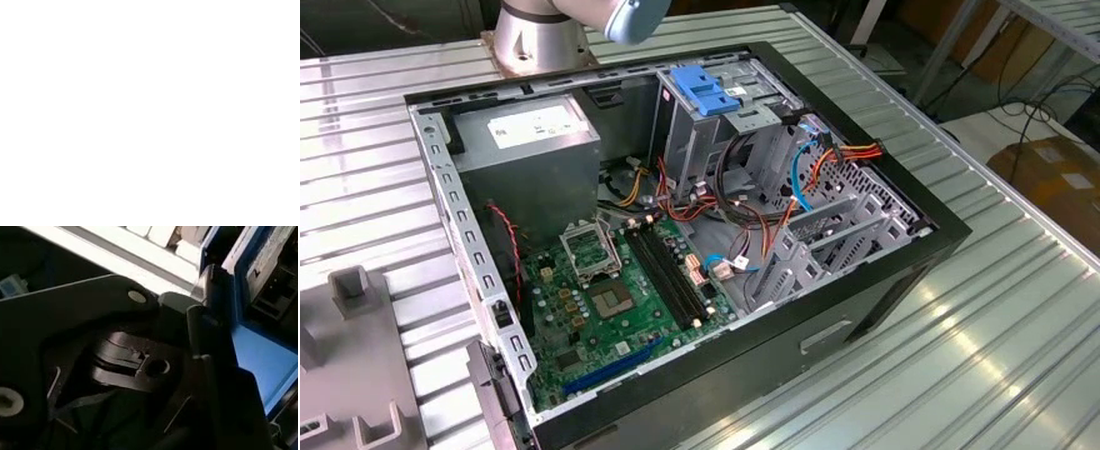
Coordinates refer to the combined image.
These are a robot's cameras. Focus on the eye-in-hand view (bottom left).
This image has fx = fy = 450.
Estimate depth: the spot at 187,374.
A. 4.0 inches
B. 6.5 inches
A
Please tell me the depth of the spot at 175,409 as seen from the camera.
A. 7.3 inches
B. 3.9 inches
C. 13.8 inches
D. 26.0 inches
B
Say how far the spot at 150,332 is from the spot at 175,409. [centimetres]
2.3 centimetres.
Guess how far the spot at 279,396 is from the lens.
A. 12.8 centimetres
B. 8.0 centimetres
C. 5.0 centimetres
A
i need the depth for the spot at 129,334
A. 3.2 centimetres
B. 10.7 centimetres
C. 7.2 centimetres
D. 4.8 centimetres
B
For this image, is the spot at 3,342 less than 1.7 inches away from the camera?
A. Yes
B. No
B
